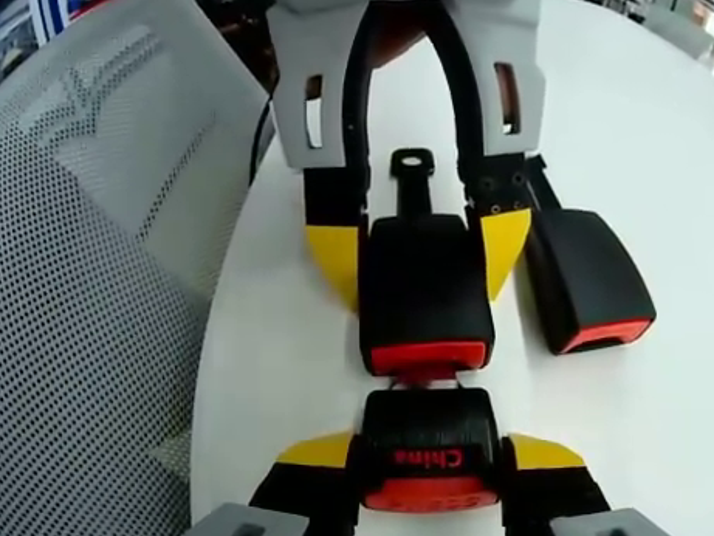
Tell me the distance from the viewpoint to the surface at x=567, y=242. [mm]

~133 mm

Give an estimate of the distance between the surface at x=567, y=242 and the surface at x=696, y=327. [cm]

~11.5 cm

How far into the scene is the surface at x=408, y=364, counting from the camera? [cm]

~12.8 cm

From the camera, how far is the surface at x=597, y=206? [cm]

~17.8 cm

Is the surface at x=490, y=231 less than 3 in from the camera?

no

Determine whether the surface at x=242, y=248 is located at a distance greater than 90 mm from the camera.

yes

